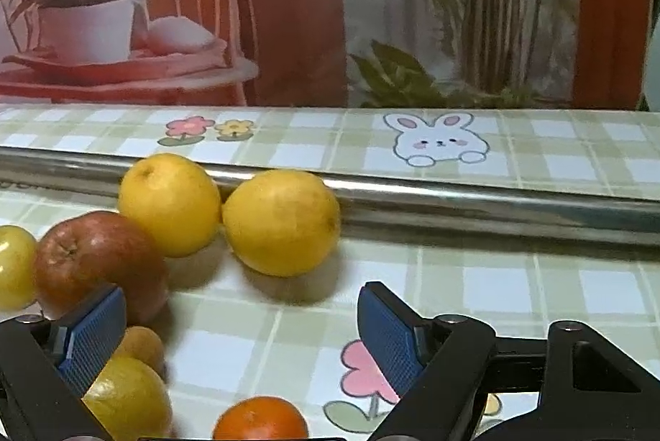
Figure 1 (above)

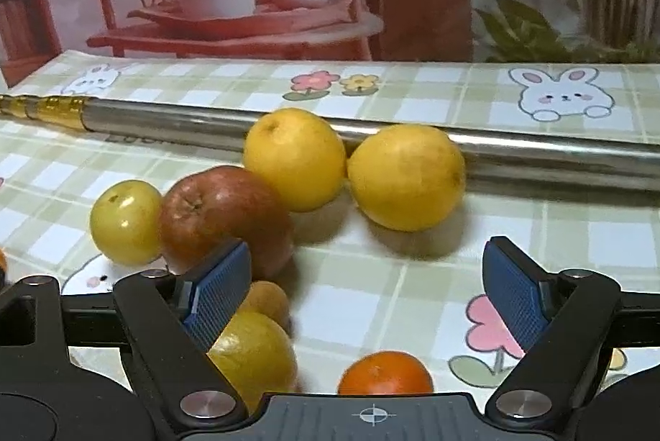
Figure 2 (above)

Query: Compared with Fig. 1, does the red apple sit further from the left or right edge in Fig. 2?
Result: left
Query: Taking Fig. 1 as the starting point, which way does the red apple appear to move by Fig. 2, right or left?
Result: right
